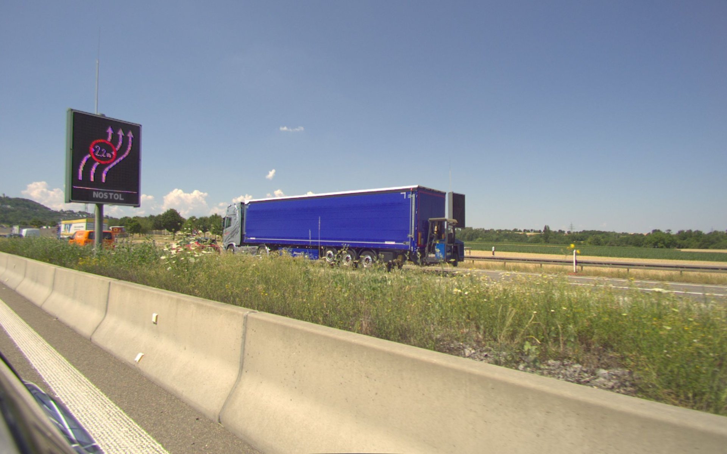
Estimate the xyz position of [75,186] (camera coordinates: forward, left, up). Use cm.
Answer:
(1025, 767, 103)

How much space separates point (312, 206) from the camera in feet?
68.1

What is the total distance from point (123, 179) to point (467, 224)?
39.7ft

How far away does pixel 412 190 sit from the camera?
16.5m

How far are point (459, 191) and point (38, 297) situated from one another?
15.2 meters

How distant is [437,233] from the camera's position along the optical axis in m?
15.9

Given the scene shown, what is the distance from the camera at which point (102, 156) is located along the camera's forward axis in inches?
424

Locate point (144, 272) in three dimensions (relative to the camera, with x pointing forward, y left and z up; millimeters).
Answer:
(7437, 4192, -906)

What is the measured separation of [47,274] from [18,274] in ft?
11.5

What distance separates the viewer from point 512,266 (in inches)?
853

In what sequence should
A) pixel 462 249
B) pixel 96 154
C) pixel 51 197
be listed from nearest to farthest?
1. pixel 51 197
2. pixel 96 154
3. pixel 462 249

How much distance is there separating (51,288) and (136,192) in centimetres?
420

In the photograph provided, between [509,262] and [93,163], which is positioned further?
[509,262]

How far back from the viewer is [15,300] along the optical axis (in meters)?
8.58

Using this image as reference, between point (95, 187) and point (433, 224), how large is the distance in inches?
461

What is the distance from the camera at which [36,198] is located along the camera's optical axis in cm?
985

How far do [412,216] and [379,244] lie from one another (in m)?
2.16

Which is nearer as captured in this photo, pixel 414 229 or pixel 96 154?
pixel 96 154

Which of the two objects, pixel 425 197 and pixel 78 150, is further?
pixel 425 197

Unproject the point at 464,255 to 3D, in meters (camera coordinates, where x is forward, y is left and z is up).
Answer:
(15.25, -4.30, -1.15)

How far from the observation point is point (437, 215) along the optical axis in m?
15.9

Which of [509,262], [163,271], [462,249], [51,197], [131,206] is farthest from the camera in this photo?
[509,262]

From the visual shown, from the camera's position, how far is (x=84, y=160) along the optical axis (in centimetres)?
1045
